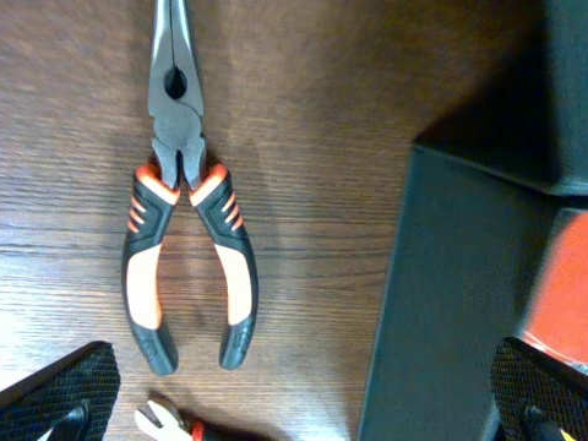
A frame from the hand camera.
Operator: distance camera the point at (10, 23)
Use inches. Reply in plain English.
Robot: 5 in, roughly.
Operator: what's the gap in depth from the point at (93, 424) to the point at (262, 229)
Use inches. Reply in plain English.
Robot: That's about 3 in.
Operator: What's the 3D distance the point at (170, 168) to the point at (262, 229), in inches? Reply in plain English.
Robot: They're about 2 in apart.
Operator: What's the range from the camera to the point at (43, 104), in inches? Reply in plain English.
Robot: Estimated at 6 in.
